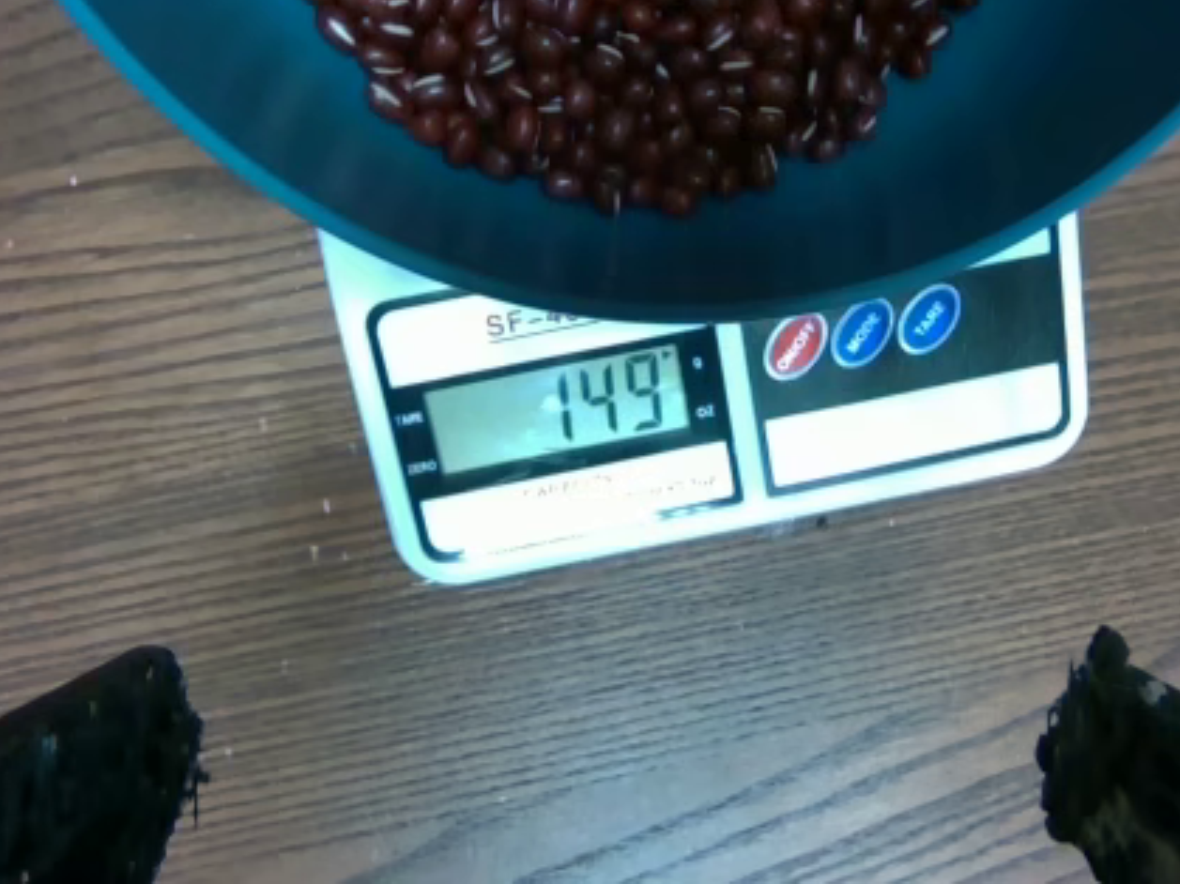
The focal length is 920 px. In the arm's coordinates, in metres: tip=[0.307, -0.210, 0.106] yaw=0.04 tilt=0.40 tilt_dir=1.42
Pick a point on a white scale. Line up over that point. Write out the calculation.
White scale: pixel (922, 420)
Going straight down, the gripper lands at: (601, 507)
Error right in the picture ≈ 0.069 m
Error up in the picture ≈ 0.018 m
Picture right, in the arm's axes = (cos(yaw), sin(yaw)) = (cos(0.04), sin(0.04)) = (0.999, 0.040)
Picture up, in the arm's axes = (-sin(yaw), cos(yaw)) = (-0.040, 0.999)
Move = error right × picture right + error up × picture up = 0.069 × (0.999, 0.040) + 0.018 × (-0.040, 0.999) = (0.068, 0.021) m
New position = tip + move = (0.307, -0.210) + (0.068, 0.021) = (0.375, -0.189) m
Length of the move = √(0.068² + 0.021²) = 0.071 m
Lined up before the move (within 0.02 m)? 0.071 ≥ 0.02, so no
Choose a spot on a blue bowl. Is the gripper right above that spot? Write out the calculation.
Blue bowl: pixel (302, 139)
Going straight down, the gripper lands at: (601, 507)
Error right in the picture ≈ -0.041 m
Error up in the picture ≈ 0.063 m
Picture right, in the arm's axes = (cos(yaw), sin(yaw)) = (cos(0.04), sin(0.04)) = (0.999, 0.040)
Picture up, in the arm's axes = (-sin(yaw), cos(yaw)) = (-0.040, 0.999)
Move = error right × picture right + error up × picture up = -0.041 × (0.999, 0.040) + 0.063 × (-0.040, 0.999) = (-0.043, 0.061) m
New position = tip + move = (0.307, -0.210) + (-0.043, 0.061) = (0.264, -0.149) m
Length of the move = √((-0.043)² + 0.061²) = 0.075 m
Lined up (within 0.02 m)? 0.075 ≥ 0.02, so no
